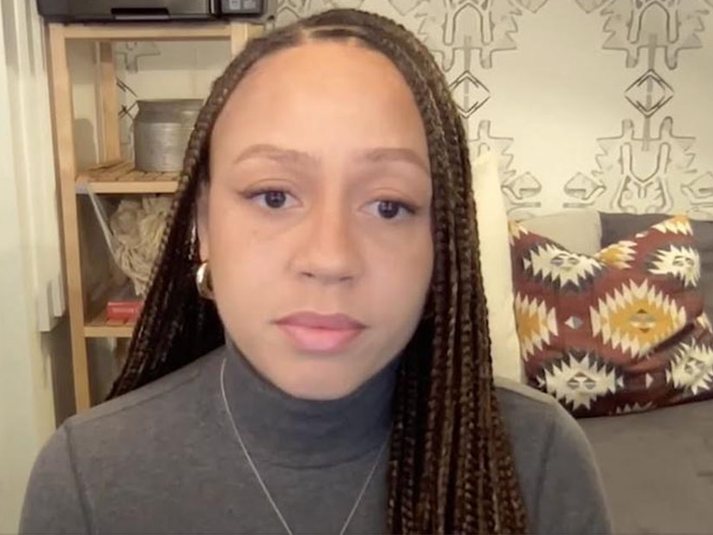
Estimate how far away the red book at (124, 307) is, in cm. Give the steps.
Edges: (105, 307), (142, 307)
Actual size ≈ 7.3 cm
Apparent size = 142 - 105 = 37 px
Focal length ≈ 1020 px
Distance = focal length * actual size / apparent size = 1020 * 7.3 / 37 = 201.2 cm
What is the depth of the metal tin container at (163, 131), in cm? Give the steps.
Edges: (168, 99), (168, 173)
Actual size ≈ 14.6 cm
Apparent size = 173 - 99 = 74 px
Distance = focal length * actual size / apparent size = 1020 * 14.6 / 74 = 201.2 cm
